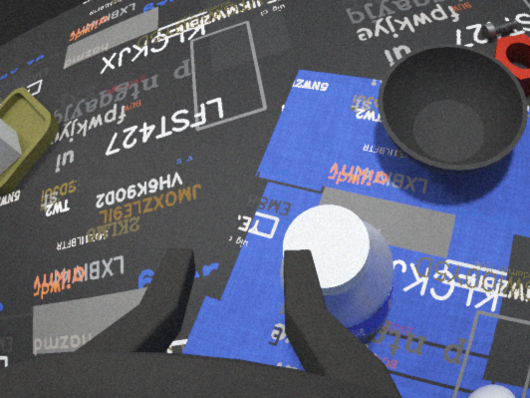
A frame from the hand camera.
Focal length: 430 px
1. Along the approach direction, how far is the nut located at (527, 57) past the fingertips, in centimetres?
17.4 cm.
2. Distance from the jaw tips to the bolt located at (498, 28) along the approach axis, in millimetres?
200 mm.
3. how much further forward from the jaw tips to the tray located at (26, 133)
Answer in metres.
0.257 m.
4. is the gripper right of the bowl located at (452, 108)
No.
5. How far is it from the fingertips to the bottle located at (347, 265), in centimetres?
3.9 cm.
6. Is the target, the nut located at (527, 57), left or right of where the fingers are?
Right.
